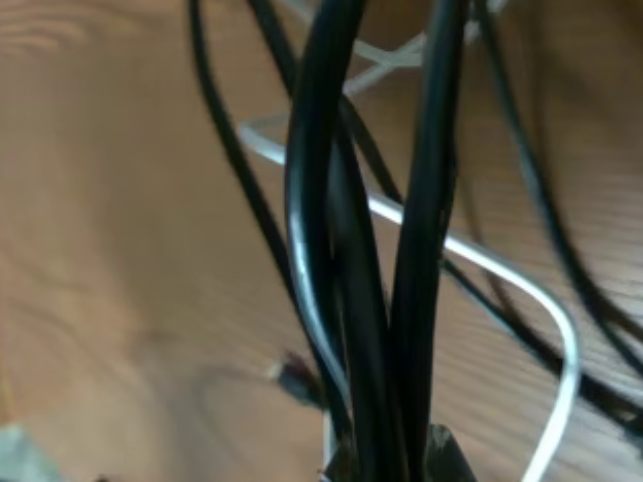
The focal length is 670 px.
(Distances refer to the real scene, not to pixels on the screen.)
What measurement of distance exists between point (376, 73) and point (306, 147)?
0.164 metres

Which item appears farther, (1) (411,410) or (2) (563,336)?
(2) (563,336)

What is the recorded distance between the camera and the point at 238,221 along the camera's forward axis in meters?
0.334

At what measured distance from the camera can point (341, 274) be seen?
0.083m

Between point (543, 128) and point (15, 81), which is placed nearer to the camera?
point (543, 128)

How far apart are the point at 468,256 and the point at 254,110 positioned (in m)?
0.130

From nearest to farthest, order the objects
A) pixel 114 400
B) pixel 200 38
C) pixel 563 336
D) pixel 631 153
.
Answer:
pixel 631 153, pixel 563 336, pixel 200 38, pixel 114 400

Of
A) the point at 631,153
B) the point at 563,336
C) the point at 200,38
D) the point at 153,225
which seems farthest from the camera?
the point at 153,225

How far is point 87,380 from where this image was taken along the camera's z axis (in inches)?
23.75

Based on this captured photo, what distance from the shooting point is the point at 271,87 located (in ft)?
0.945

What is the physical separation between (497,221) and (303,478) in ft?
0.642

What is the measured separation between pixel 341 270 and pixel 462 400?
6.71 inches

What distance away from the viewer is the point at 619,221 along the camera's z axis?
174mm

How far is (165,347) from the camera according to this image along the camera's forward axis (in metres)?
0.445

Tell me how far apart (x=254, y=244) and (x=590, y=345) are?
17.8 cm

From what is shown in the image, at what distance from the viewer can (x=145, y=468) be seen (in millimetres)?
536

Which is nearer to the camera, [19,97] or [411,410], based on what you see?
[411,410]

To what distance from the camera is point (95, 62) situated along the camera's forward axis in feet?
1.404

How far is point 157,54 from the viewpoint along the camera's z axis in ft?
1.186

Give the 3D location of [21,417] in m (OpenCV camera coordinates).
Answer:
(-0.371, 0.220, 0.865)

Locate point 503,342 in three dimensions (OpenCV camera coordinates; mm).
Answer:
(60, 34, 216)

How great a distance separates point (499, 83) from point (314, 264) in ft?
0.442

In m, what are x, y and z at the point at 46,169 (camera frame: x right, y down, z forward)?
(-0.218, -0.057, 0.555)
